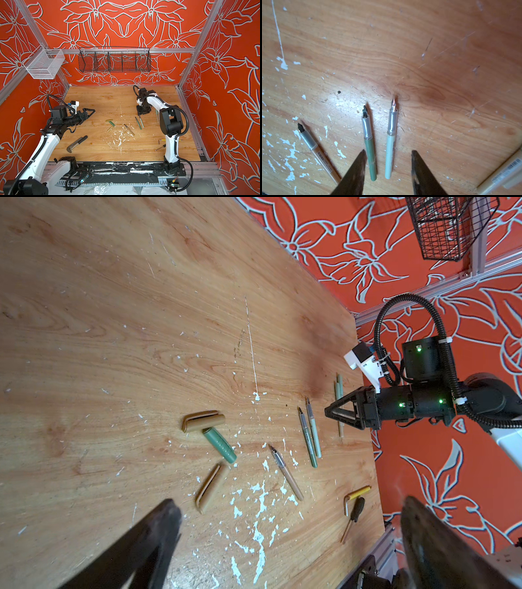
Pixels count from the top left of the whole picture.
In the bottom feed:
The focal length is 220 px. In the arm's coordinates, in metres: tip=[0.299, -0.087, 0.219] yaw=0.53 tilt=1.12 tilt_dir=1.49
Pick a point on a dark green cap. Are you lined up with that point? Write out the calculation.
Dark green cap: pixel (220, 445)
Where the gripper would land if lowered straight down: (120, 492)
Gap right in the image ≈ 0.102 m
Gap up in the image ≈ 0.049 m
Image right, in the arm's axes = (cos(yaw), sin(yaw)) = (cos(0.53), sin(0.53)) = (0.863, 0.506)
Image up, in the arm's axes = (-sin(yaw), cos(yaw)) = (-0.506, 0.863)
Move = gap right * image right + gap up * image up = 0.102 * (0.863, 0.506) + 0.049 * (-0.506, 0.863) = (0.063, 0.094) m
Target = tip + move = (0.299, -0.087) + (0.063, 0.094) = (0.362, 0.007) m
Length of the move = sqrt(0.063^2 + 0.094^2) = 0.113 m
Lined up (within 0.02 m)? 0.113 >= 0.02, so no
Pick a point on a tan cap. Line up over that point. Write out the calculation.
Tan cap: pixel (203, 421)
Where the gripper would land if lowered straight down: (120, 492)
Gap right in the image ≈ 0.073 m
Gap up in the image ≈ 0.075 m
Image right, in the arm's axes = (cos(yaw), sin(yaw)) = (cos(0.53), sin(0.53)) = (0.863, 0.506)
Image up, in the arm's axes = (-sin(yaw), cos(yaw)) = (-0.506, 0.863)
Move = gap right * image right + gap up * image up = 0.073 * (0.863, 0.506) + 0.075 * (-0.506, 0.863) = (0.025, 0.102) m
Target = tip + move = (0.299, -0.087) + (0.025, 0.102) = (0.324, 0.015) m
Length of the move = sqrt(0.025^2 + 0.102^2) = 0.105 m
Lined up before moving (within 0.02 m)? 0.105 >= 0.02, so no
